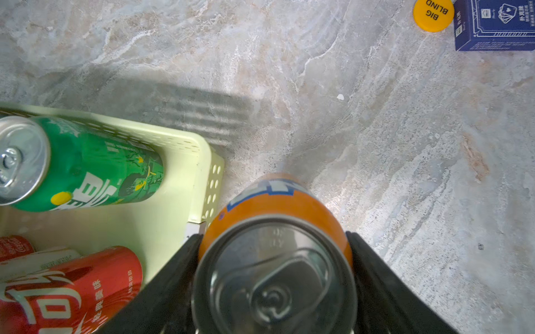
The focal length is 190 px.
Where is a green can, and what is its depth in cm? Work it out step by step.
Position in the image: (67, 166)
Opposite edges: (81, 125), (81, 207)
Apparent span = 207 - 125 = 82 px
Physical span ≈ 6.0 cm
Distance = focal length * physical span / apparent span = 190 * 6.0 / 82 = 13.9 cm
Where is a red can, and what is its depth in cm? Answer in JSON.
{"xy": [67, 298], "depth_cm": 15.3}
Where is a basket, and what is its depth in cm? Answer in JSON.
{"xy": [145, 226], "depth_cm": 22.0}
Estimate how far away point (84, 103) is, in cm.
25.2
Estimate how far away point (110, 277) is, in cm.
18.7
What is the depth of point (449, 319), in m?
0.200
